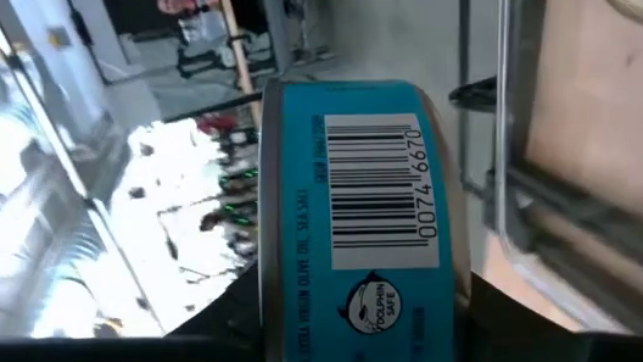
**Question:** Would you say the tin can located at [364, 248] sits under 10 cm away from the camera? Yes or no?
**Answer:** Yes

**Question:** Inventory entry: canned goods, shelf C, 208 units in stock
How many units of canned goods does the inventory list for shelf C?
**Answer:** The inventory lists 208 units of canned goods on shelf C.

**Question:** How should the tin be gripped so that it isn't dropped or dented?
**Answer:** Grip it firmly but gently around its sides, and keep it steady while moving it.

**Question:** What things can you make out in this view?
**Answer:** A tin with a blue label, metal frames, blurry background clutter

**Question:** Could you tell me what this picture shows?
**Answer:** A tin with a blue label and a barcode is seen close up and sideways, in front of a blurry, cluttered room.

